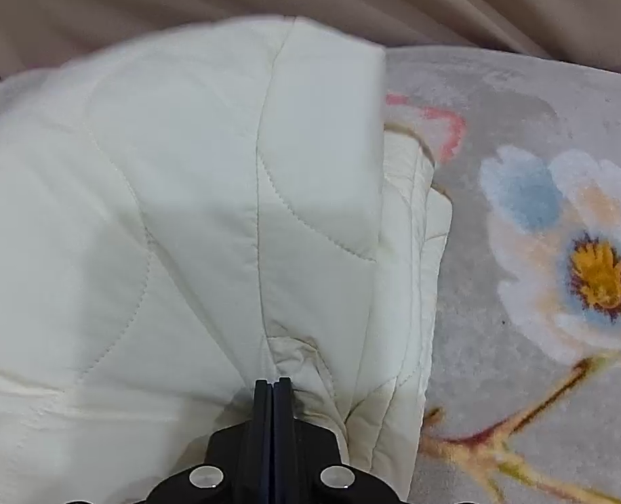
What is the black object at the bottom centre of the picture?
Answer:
A robotic or hand-held gripper
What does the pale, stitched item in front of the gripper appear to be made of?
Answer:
Quilted fabric
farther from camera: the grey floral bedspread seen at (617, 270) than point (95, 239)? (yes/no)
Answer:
Yes
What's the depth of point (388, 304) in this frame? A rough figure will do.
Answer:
143 millimeters
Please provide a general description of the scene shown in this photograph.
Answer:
A folded, cream-coloured quilted textile rests on a grey fabric surface decorated with flowers and branches. The black jaws of a gripper extend from the bottom edge and meet the folded textile. A plain brownish fabric is visible along the top of the picture.
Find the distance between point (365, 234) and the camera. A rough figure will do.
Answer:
142 millimeters
